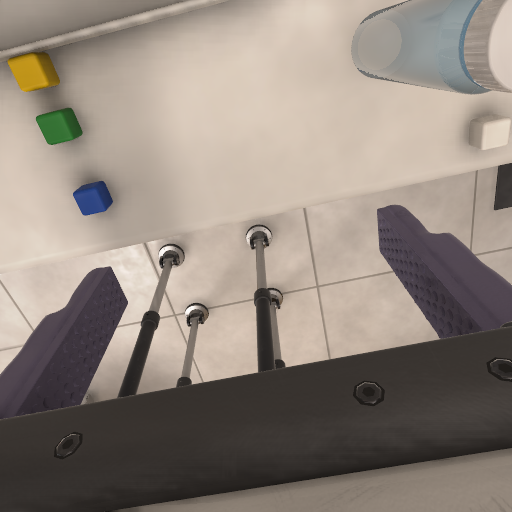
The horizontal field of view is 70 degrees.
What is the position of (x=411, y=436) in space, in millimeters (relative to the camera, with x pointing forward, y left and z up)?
(50, -21, -25)

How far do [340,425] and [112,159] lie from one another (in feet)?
1.00

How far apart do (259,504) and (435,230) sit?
1473 millimetres

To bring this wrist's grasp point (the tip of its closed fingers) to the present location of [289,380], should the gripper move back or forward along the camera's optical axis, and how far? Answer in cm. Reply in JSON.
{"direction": "back", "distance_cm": 9.0}

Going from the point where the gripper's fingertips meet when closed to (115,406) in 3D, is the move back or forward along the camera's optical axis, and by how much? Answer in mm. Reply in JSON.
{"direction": "back", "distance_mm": 87}

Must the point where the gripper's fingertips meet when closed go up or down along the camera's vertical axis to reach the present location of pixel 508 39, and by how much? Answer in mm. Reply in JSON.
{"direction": "up", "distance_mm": 74}

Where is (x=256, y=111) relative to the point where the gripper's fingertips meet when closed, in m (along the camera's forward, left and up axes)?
(0.137, -0.005, 0.116)

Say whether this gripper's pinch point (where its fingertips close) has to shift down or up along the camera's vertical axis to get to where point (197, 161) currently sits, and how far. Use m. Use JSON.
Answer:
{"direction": "up", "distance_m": 0.081}

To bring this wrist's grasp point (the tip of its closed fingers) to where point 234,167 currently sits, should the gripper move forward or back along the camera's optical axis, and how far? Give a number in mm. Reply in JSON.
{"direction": "forward", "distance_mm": 158}

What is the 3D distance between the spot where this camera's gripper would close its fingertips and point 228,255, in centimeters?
122.9

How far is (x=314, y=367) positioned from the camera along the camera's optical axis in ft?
0.21

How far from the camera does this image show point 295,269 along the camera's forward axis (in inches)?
55.75

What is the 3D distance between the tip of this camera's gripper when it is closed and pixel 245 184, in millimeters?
178

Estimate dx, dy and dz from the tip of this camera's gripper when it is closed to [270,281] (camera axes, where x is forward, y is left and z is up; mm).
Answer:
(1287, -62, -100)

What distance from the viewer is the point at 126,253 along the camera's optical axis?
4.463 feet

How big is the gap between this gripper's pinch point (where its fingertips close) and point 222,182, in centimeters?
17.9

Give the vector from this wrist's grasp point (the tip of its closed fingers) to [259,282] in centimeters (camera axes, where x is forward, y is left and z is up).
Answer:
(89.8, -1.5, -7.6)

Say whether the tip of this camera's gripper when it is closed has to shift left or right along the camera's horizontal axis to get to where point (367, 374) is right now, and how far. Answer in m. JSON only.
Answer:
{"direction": "right", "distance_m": 0.023}

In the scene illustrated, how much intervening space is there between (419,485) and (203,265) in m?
1.37

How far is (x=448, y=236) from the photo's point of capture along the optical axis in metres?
0.11
